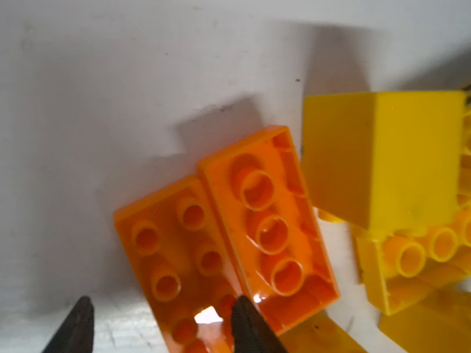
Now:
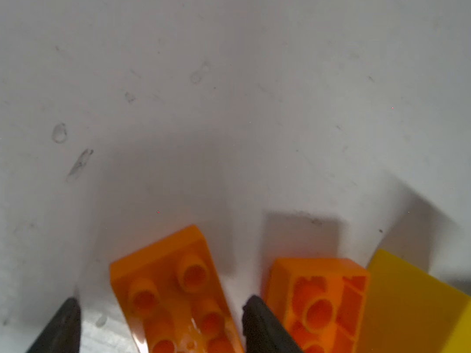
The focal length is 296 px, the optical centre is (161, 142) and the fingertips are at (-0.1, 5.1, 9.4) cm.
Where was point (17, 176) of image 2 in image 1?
out of view
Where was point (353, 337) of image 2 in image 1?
[303, 193]
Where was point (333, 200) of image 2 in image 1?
[231, 79]
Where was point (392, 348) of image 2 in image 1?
[341, 182]
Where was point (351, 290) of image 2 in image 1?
[282, 152]
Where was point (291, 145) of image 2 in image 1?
[159, 52]
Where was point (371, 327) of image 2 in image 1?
[316, 174]
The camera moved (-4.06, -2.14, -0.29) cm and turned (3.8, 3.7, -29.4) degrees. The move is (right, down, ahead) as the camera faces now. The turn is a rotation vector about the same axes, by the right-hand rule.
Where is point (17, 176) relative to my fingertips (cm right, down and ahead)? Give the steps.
Match in image 1: out of view, so can't triangulate
Depth by eye ≈ 8.8 cm
Right of the camera = (x - centre x) × depth / focal length = (17 - 161) × 8.8 / 296 = -4.3 cm
Down from the camera = (y - centre y) × depth / focal length = (176 - 142) × 8.8 / 296 = 1.0 cm
Offset = (right, down, depth) - fingertips = (-4.3, 1.0, 8.8) - (-0.1, 5.1, 9.4) = (-4.2, -4.1, -0.6) cm
Is that point where the fingertips would close? no
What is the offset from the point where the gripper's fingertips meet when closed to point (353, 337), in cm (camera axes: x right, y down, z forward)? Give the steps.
Match in image 1: (303, 193)
Lens distortion: small
Corrected for the turn = (303, 193) rotated by (-3.8, -3.7, 29.4) degrees = (236, 270)
Shift in x = 236 - 353 = -117 px
Pixels from centre = 236 - 161 = 75 px
Depth = (focal length × move right - pixels from centre × move ahead) / shift = (296 × (-4.06) - 75 × (-0.29)) / (-117) = (-1201.76 - (-21.75)) / (-117) = -1180.01 / (-117) = 10.1 cm
Right of the camera ≈ 6.6 cm
Down from the camera ≈ 6.2 cm
Offset = (right, down, depth) - fingertips = (6.6, 6.2, 10.1) - (-0.1, 5.1, 9.4) = (6.7, 1.1, 0.7) cm
Is that point where the fingertips would close? no
